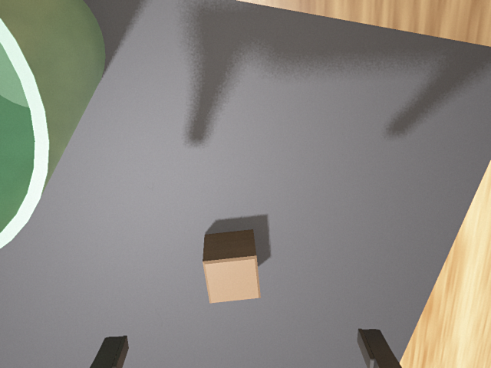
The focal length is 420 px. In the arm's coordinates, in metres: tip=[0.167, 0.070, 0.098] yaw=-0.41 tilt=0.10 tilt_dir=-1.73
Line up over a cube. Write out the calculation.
Cube: at (231, 266)
Going straight down, the gripper lands at: (235, 204)
Error right in the picture ≈ -0.003 m
Error up in the picture ≈ -0.020 m
Picture right, in the arm's axes = (cos(yaw), sin(yaw)) = (cos(-0.41), sin(-0.41)) = (0.917, -0.399)
Picture up, in the arm's axes = (-sin(yaw), cos(yaw)) = (0.399, 0.917)
Move = error right × picture right + error up × picture up = -0.003 × (0.917, -0.399) + (-0.020) × (0.399, 0.917) = (-0.011, -0.017) m
Goal = tip + move = (0.167, 0.070) + (-0.011, -0.017) = (0.156, 0.053) m
Length of the move = √((-0.011)² + (-0.017)²) = 0.02025 m
Lined up to begin with (within 0.02 m)? 0.02025 ≥ 0.02, so no
